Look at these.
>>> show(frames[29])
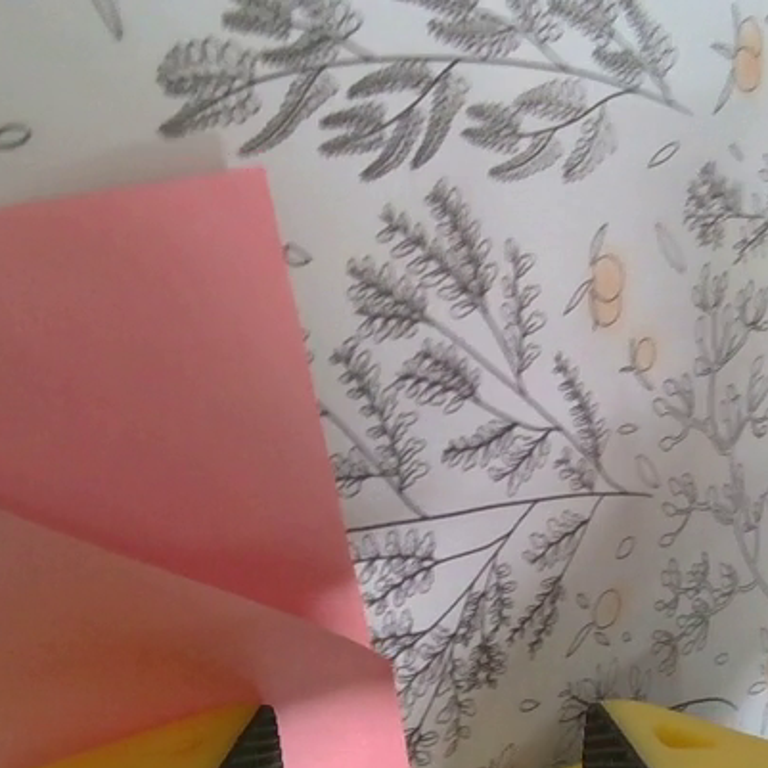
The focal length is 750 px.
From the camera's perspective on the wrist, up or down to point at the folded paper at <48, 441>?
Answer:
Up.
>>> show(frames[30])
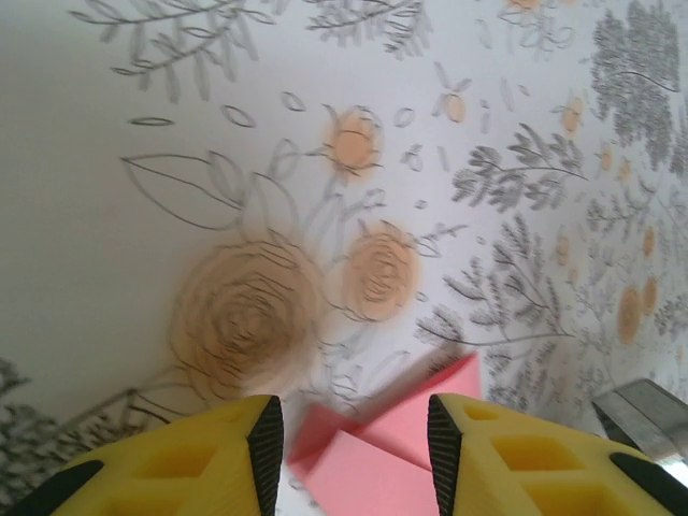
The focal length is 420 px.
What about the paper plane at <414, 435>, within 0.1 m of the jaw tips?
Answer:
Yes.
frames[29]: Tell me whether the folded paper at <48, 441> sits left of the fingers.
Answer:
Yes.
